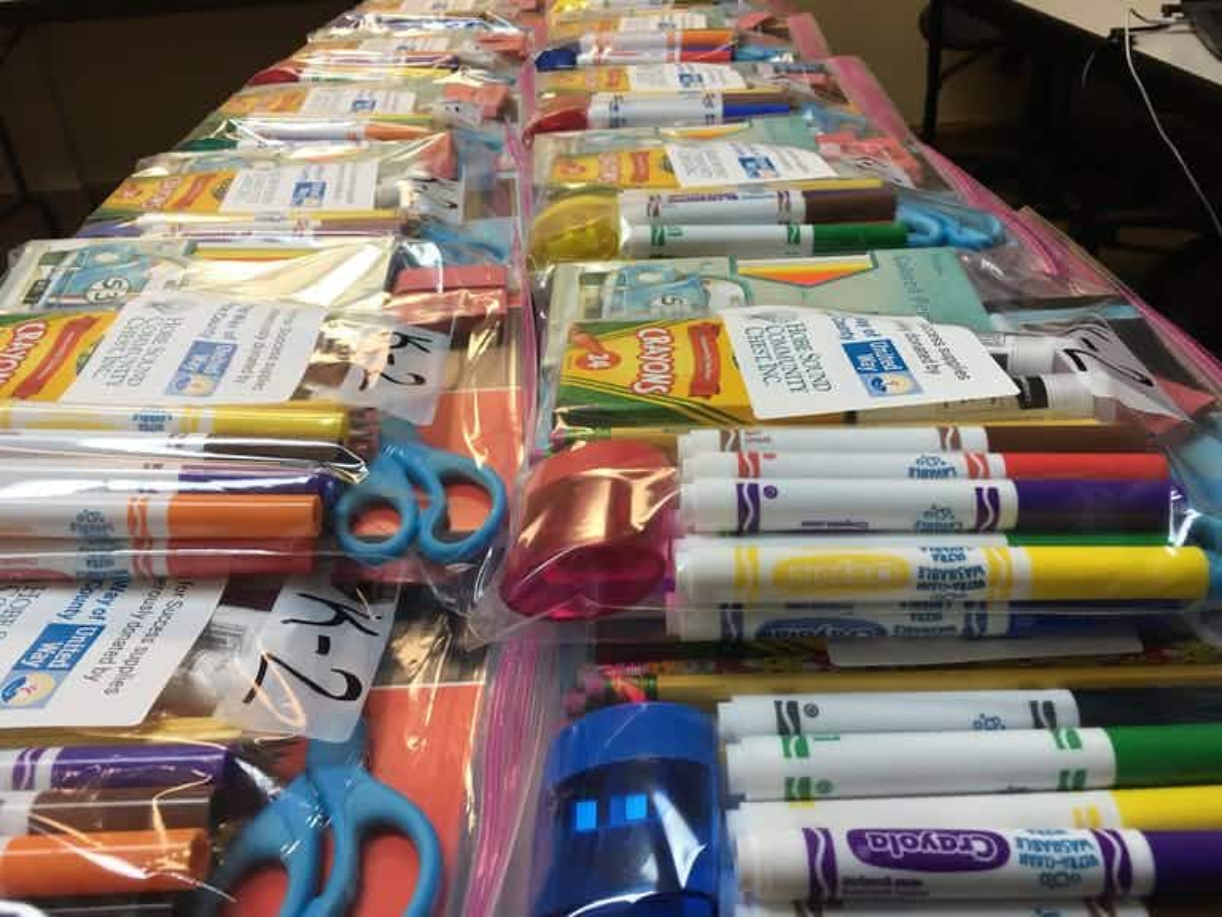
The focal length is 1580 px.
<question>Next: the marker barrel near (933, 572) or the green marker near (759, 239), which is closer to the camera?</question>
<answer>Pretty sure it's the marker barrel.</answer>
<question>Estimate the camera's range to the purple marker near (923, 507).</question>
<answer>Its depth is about 44.9 cm.</answer>
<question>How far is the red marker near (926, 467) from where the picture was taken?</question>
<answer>It's 46.2 cm away.</answer>
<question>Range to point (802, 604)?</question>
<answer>Approximately 44.3 cm.</answer>
